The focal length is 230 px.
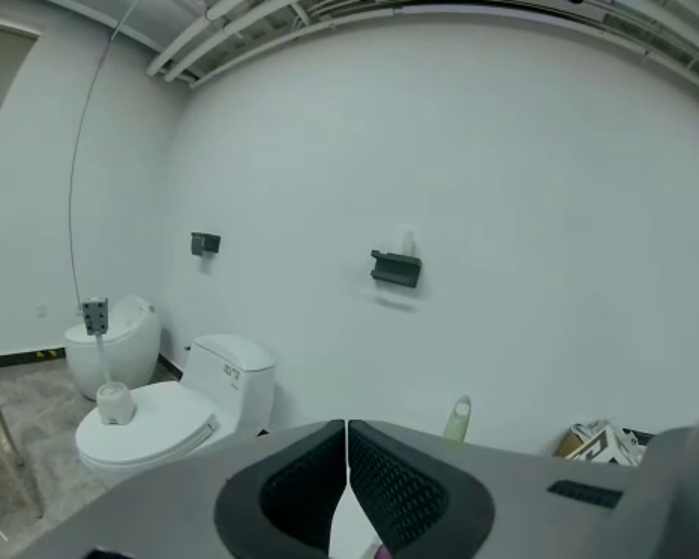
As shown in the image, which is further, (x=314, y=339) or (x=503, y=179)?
(x=314, y=339)

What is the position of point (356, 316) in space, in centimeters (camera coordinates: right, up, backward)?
(2.7, -14.9, -88.8)

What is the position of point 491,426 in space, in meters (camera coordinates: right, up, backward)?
(0.533, -0.529, -0.651)

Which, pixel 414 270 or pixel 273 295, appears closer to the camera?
pixel 414 270

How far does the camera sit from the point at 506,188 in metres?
0.70

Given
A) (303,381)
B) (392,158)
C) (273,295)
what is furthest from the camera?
(273,295)

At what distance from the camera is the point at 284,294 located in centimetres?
103.1

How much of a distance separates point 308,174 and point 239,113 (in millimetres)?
871

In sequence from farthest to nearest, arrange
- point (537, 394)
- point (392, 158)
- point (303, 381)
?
point (303, 381) → point (392, 158) → point (537, 394)

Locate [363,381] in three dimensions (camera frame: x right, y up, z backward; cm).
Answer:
(5.9, -41.3, -85.7)

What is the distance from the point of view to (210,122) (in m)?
1.42

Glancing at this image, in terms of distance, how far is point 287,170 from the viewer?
107.2 cm

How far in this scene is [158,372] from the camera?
1427 millimetres

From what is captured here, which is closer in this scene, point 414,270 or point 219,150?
point 414,270

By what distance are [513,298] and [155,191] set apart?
2.65 meters

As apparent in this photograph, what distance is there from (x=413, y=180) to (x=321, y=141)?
0.49m

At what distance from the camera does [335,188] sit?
959mm

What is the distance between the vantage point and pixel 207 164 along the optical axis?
1368 millimetres

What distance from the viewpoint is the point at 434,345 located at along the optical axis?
76.5 cm

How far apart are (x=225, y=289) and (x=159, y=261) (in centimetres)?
97.7

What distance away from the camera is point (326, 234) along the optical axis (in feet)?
3.16

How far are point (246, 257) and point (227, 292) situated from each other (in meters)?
0.25

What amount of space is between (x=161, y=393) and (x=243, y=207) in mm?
987
